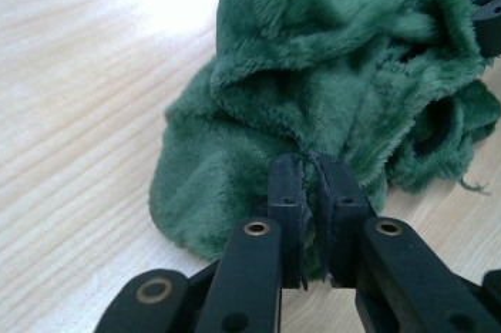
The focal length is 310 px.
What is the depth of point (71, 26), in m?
0.200
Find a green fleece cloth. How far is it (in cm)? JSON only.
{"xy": [343, 70], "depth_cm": 12.2}
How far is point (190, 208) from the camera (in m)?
0.100
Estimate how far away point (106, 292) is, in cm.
13.3
